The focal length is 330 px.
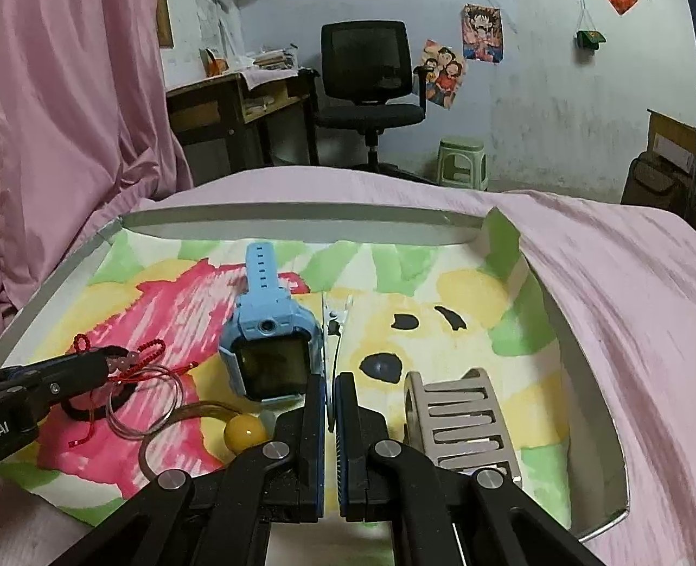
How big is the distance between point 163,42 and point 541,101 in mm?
2005

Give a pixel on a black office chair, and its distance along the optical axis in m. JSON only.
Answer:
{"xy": [367, 79], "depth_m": 1.478}

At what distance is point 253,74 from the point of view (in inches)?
30.04

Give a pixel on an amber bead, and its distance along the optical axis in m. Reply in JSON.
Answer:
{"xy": [243, 433], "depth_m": 0.114}

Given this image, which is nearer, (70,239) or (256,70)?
(70,239)

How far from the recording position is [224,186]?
1.442 ft

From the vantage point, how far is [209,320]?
0.640 ft

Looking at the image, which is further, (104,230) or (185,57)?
(185,57)

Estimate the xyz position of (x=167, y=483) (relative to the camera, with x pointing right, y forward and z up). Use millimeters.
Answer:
(-40, 57, -45)

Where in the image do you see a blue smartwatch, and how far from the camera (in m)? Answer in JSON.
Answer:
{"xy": [269, 345], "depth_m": 0.124}

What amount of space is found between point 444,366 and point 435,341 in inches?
0.77

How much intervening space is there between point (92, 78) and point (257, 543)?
0.882 metres

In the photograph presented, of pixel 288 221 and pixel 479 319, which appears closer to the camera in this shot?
pixel 479 319

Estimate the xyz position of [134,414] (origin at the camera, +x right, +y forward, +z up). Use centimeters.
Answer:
(-10.9, 13.6, -6.7)

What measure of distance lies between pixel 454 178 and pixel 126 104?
1565 millimetres

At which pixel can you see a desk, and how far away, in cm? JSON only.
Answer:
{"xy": [234, 100], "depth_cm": 75.9}

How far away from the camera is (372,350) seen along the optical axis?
180mm

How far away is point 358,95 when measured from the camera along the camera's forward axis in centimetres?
156.2

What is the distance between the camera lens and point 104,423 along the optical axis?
0.126 metres

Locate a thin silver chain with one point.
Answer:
(340,320)

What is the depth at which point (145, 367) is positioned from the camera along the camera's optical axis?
0.162 meters

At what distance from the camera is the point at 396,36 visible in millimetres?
1355

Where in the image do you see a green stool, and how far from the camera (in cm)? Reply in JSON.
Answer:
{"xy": [462, 163], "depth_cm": 162.6}
